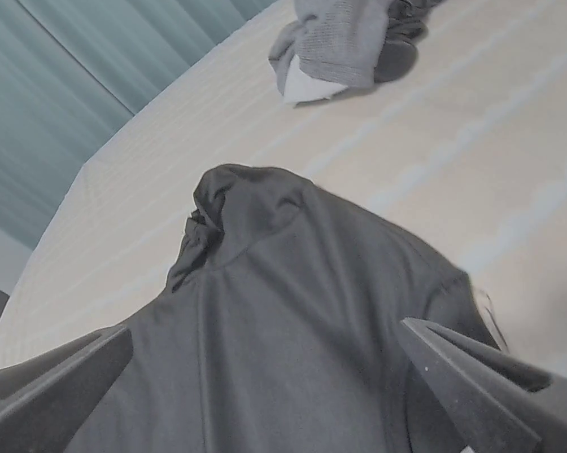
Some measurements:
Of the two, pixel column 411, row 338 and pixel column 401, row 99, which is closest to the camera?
Pixel column 411, row 338
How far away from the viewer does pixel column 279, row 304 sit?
21.0 centimetres
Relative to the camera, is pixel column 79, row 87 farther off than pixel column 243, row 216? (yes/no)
Yes
